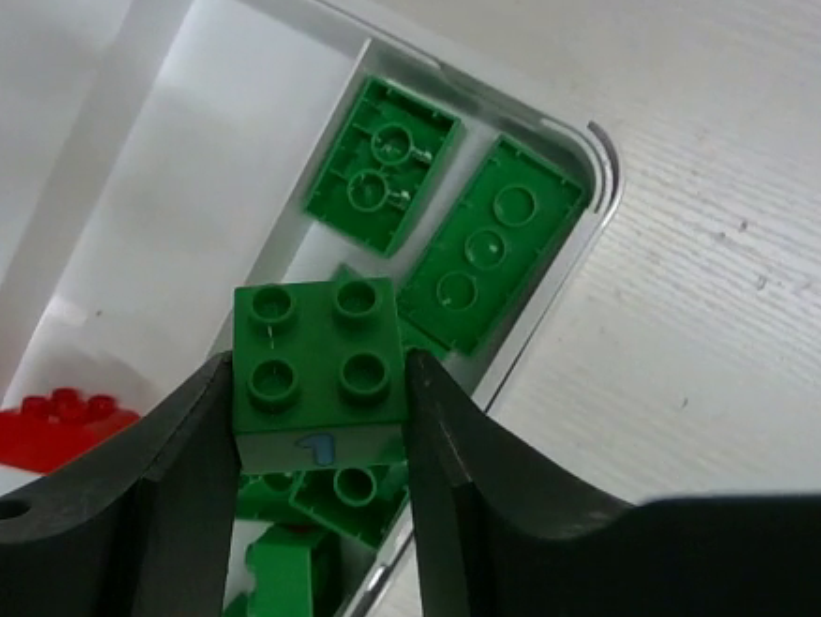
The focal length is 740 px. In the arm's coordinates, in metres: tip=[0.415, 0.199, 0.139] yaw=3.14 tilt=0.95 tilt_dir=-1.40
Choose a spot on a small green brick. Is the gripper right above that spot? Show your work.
Small green brick: at (317, 346)
Where the gripper would land: (326, 367)
Error right in the image ≈ 0.001 m
Error up in the image ≈ 0.005 m
Image right, in the arm's axes = (cos(yaw), sin(yaw)) = (cos(3.14), sin(3.14)) = (-1.000, 0.002)
Image up, in the arm's axes = (-sin(yaw), cos(yaw)) = (-0.002, -1.000)
Move = error right · image right + error up · image up = 0.001 · (-1.000, 0.002) + 0.005 · (-0.002, -1.000) = (-0.001, -0.005) m
Target = tip + move = (0.415, 0.199) + (-0.001, -0.005) = (0.414, 0.194) m
Length of the move = √((-0.001)² + (-0.005)²) = 0.005 m
Lined up (within 0.02 m)? 0.005 < 0.02, so yes
